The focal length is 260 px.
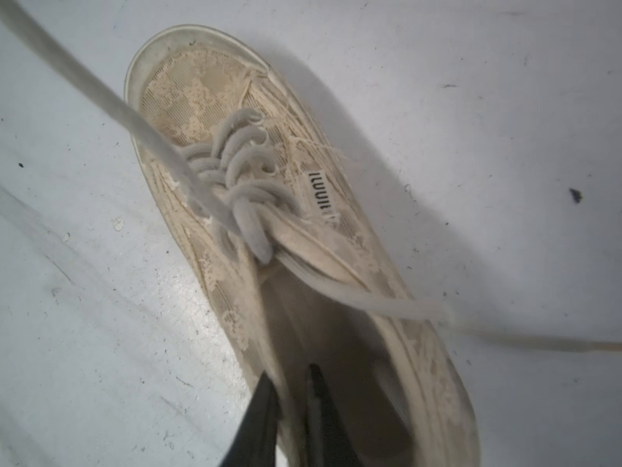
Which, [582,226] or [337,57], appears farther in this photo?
[337,57]

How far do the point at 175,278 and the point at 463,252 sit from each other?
17.1 centimetres

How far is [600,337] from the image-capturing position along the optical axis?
5.19 inches

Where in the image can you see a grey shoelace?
(153, 133)

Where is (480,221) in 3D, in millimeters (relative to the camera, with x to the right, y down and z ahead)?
(89, -6, 147)

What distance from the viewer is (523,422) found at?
130 mm

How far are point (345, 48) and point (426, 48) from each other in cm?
5.0

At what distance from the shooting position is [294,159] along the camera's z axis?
124 mm

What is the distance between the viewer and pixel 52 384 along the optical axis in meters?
0.16

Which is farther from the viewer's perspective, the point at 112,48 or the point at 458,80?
the point at 112,48

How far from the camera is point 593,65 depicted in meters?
0.15

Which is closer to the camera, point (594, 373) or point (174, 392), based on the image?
point (594, 373)

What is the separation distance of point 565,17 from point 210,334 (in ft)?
0.88

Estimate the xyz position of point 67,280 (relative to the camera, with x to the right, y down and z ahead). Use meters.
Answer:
(-0.177, 0.032, 0.175)

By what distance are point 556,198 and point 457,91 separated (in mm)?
75

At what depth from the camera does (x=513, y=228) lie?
14.4 centimetres

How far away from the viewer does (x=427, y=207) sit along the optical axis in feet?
0.50

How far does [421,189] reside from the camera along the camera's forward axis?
0.15 metres
